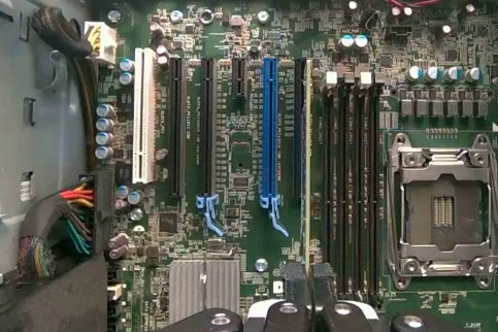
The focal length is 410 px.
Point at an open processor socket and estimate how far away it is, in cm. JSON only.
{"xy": [444, 214], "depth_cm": 27.1}
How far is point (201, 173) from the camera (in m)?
0.268
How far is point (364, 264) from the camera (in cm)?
26.6
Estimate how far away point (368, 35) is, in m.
0.275
